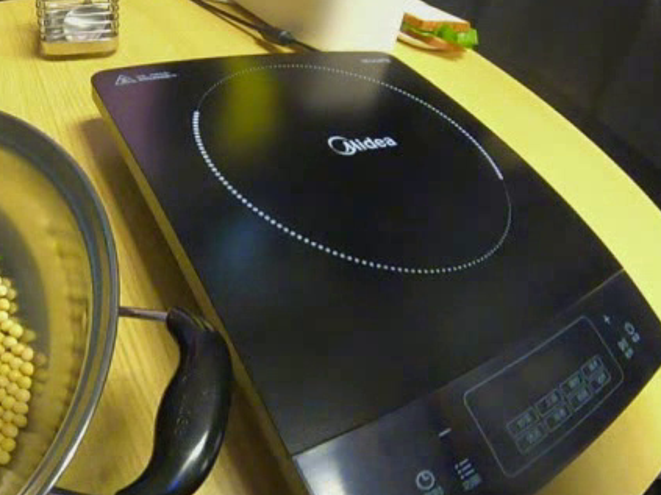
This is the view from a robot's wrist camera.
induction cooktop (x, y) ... 377,284
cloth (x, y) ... cloth not found
